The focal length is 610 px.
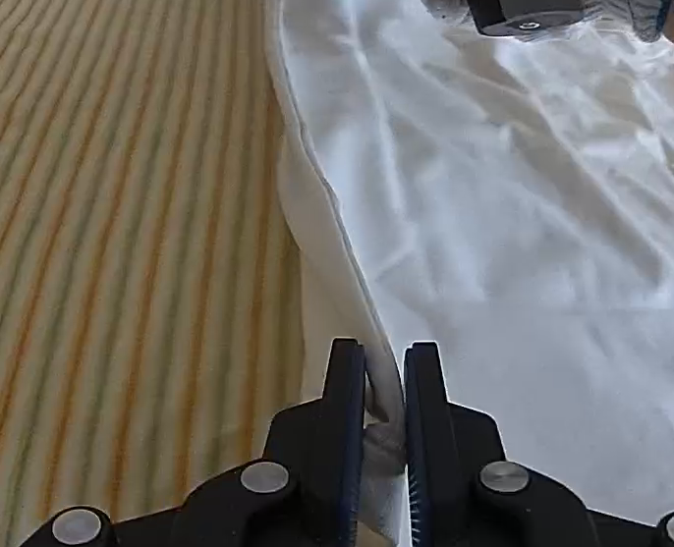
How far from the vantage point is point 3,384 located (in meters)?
0.150

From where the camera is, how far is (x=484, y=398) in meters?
0.193

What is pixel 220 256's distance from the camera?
19.9 centimetres

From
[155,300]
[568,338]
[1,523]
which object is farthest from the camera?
[568,338]

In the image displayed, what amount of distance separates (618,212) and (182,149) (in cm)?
20.5

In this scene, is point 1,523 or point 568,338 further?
point 568,338

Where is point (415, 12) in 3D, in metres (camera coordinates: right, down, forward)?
(0.047, -0.159, 0.342)

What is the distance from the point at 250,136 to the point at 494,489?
0.627 ft

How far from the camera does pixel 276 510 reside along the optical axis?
7.7 centimetres

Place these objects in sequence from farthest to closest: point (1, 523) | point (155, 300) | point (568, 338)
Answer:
point (568, 338) > point (155, 300) > point (1, 523)

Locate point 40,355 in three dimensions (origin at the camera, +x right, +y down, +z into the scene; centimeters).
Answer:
(-8.5, 2.5, 15.9)

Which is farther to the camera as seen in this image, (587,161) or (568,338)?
(587,161)

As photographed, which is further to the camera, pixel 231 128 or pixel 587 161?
pixel 587 161

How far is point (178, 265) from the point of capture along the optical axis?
19.2 centimetres

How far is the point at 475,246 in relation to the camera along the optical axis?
232 mm

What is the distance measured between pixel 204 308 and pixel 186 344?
14 millimetres

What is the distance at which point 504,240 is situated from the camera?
0.239 metres

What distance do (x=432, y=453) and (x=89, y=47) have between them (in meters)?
0.234

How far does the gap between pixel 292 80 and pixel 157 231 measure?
3.89 inches

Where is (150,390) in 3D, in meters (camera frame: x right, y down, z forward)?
(-0.053, 0.034, 0.164)

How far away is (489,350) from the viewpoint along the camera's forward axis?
20.4cm

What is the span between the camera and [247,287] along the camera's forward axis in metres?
0.195
